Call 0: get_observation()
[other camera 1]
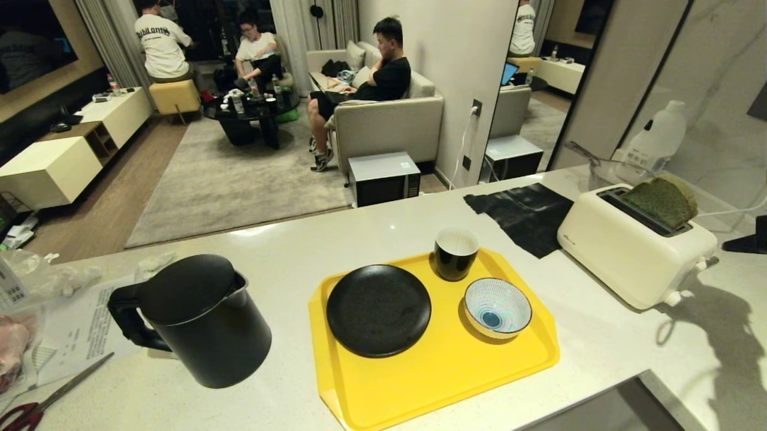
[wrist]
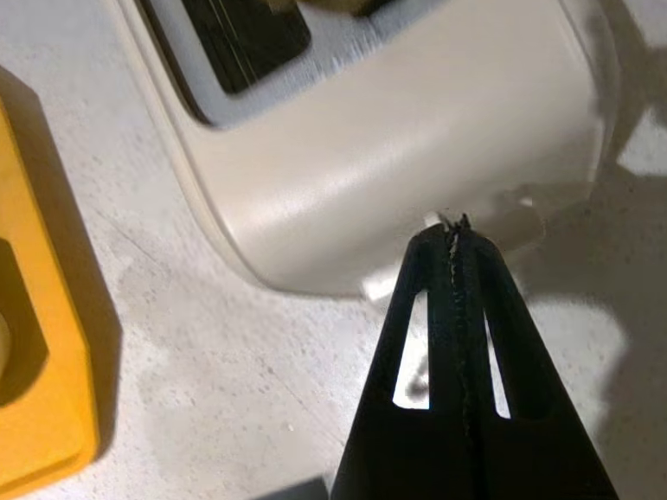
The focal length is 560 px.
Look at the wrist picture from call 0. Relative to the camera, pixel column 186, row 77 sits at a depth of 17 cm.
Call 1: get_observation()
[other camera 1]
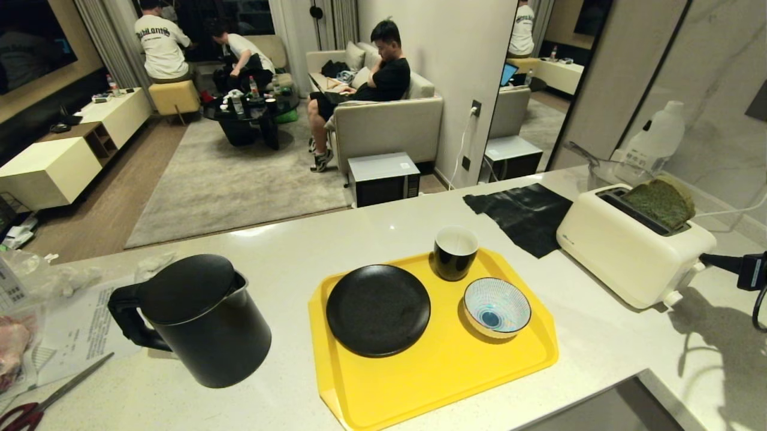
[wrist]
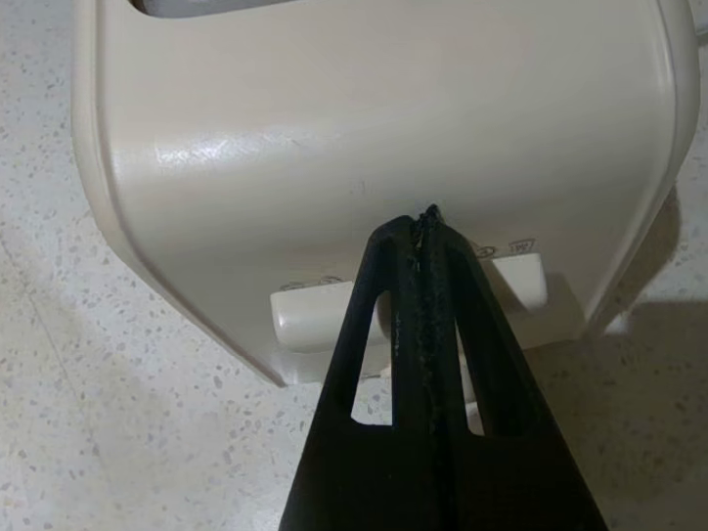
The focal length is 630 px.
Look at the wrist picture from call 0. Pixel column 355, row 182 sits 15 cm from the camera.
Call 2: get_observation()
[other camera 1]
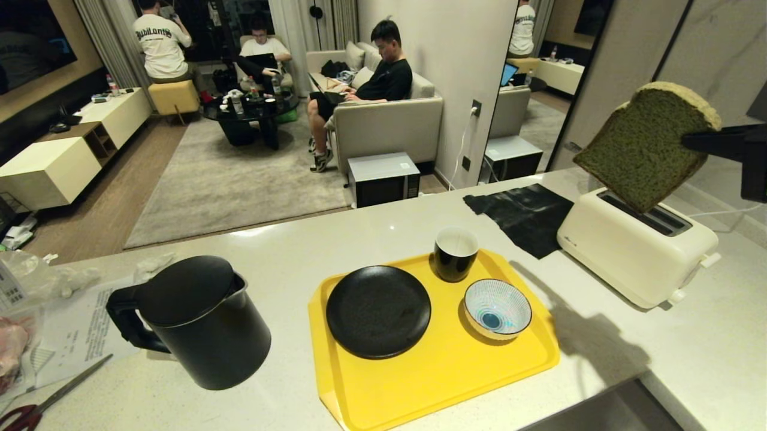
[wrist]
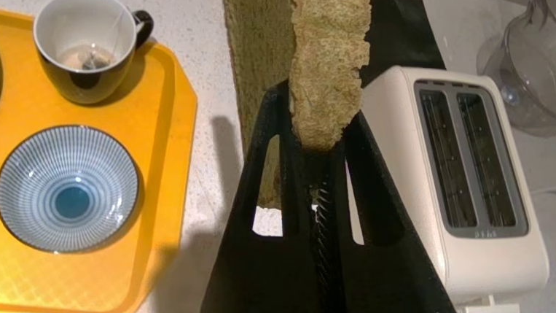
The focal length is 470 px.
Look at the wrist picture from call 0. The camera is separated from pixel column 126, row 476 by 38 cm.
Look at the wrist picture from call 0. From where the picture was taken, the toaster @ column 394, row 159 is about 15 cm away.
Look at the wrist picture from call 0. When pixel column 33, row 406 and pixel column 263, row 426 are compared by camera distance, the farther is pixel column 33, row 406.
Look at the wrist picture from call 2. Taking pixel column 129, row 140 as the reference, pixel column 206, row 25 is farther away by 8 cm.
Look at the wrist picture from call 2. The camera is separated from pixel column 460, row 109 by 44 cm.
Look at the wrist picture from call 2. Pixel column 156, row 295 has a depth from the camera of 43 cm.
